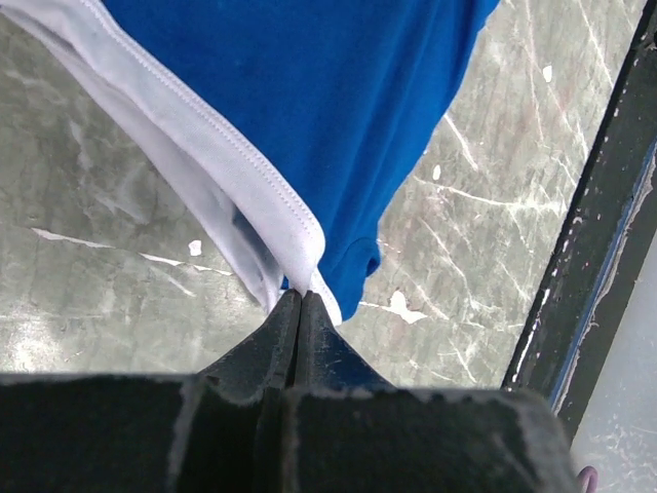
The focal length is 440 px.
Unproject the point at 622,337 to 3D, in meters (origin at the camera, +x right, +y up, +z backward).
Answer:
(0.271, -0.084, -0.406)

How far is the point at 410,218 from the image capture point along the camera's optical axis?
25.7cm

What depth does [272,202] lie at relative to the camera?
16.6 centimetres

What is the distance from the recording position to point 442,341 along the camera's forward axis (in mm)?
295

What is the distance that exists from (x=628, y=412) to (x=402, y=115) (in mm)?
426

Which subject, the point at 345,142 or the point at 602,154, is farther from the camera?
the point at 602,154

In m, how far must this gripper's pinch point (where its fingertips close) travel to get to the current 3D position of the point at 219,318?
0.080

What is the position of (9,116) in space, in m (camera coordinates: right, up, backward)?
(-0.114, 0.047, -0.156)

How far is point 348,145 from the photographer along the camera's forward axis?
0.663 ft

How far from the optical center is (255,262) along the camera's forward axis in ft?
0.666

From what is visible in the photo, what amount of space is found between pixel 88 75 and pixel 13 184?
4.9 cm

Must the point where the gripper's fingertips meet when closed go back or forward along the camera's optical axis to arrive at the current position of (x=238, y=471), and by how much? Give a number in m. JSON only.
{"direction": "back", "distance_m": 0.095}

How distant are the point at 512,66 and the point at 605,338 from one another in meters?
0.260

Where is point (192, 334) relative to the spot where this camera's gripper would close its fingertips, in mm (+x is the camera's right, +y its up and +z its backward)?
(-56, -23, -59)

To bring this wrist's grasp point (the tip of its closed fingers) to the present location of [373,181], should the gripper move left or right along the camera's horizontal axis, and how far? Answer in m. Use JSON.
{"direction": "right", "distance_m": 0.030}

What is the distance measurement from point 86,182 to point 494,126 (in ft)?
0.741

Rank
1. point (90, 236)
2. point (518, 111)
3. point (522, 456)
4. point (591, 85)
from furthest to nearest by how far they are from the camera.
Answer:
point (591, 85) → point (518, 111) → point (90, 236) → point (522, 456)

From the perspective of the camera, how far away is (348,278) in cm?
23.2

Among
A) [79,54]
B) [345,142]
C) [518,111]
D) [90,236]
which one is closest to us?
[79,54]

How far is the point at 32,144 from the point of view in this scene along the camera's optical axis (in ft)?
0.529

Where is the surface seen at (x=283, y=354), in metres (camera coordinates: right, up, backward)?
(-0.009, -0.022, -0.090)

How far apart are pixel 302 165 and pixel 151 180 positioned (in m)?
0.064

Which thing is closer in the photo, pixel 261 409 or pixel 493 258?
pixel 261 409

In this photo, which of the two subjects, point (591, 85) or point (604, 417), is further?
point (604, 417)

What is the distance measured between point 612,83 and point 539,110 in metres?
0.079

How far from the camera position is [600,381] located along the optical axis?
403 mm

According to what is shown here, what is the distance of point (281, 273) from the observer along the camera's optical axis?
20.1 cm
